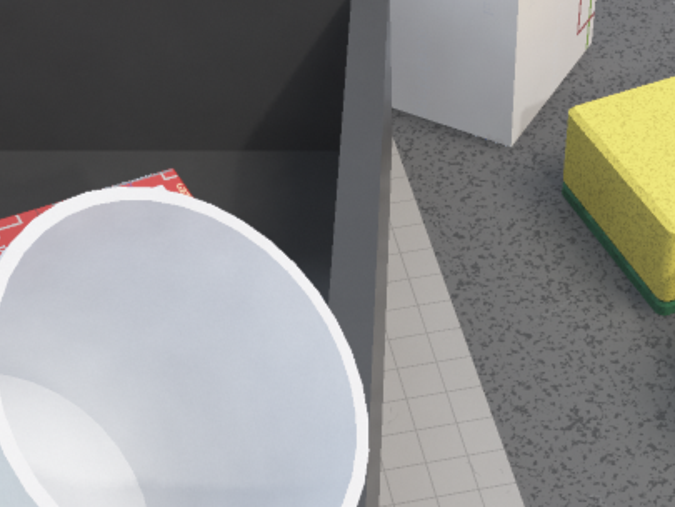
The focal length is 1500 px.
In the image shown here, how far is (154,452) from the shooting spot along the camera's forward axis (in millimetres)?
371

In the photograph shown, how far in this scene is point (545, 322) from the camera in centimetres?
49.9

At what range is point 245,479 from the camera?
34.1 cm

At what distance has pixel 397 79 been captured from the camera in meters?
0.569

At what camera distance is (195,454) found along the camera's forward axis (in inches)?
14.11

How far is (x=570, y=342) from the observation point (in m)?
0.492

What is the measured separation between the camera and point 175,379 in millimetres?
355

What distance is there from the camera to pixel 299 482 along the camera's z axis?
0.321m

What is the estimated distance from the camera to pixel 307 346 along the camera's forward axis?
12.71 inches
